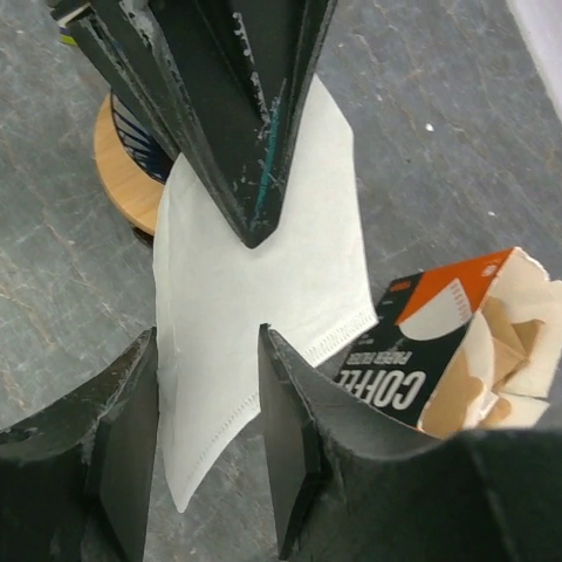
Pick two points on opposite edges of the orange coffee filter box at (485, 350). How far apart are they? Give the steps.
Real size ≈ 13.9 cm
Opposite edges: (385, 292), (550, 387)
Size in pixels = sqrt((550 - 385)^2 + (387 - 292)^2) = 190 px
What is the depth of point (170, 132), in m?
0.142
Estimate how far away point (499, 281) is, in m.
0.342
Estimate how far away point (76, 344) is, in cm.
36.7
